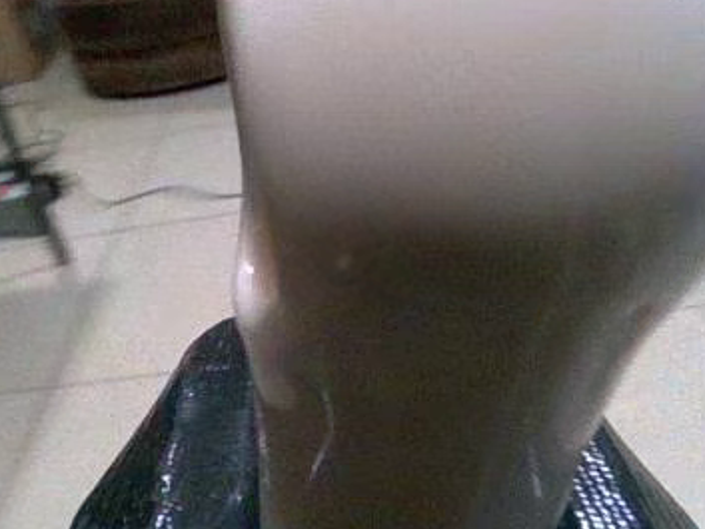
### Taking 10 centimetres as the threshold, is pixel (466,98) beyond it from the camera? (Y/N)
N

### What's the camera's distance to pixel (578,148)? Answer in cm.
5.8

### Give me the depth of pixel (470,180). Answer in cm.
5.6

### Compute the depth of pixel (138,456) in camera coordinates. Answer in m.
0.071

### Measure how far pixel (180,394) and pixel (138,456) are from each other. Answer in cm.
0.7

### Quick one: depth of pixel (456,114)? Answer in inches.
2.2

